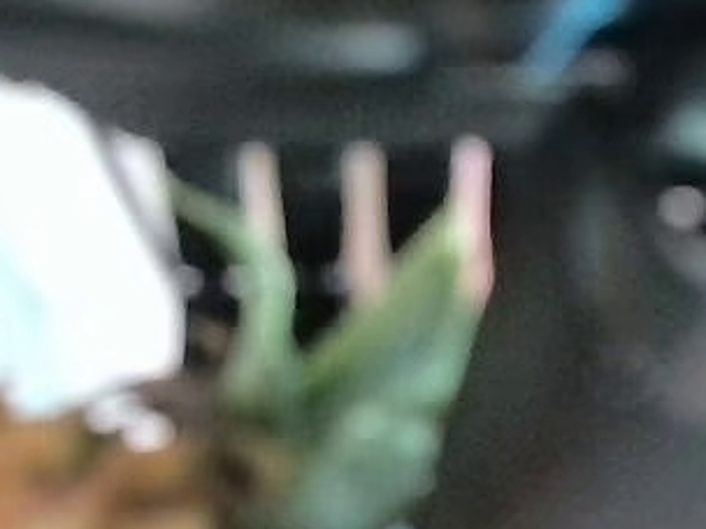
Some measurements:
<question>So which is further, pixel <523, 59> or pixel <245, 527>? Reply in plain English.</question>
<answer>Pixel <245, 527> is farther.</answer>
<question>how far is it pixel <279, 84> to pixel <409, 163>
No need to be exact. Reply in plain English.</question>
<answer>9 cm or so.</answer>
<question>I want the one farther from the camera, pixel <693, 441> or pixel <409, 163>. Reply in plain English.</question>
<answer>Pixel <409, 163>.</answer>
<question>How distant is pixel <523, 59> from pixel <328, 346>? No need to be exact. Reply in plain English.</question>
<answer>Just about 10 cm.</answer>
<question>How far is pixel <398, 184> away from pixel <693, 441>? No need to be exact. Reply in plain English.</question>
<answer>It's about 10 cm.</answer>
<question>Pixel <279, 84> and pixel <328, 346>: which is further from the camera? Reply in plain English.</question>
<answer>I think pixel <328, 346>.</answer>
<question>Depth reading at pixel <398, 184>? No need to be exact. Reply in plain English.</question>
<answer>It's about 15 cm away.</answer>
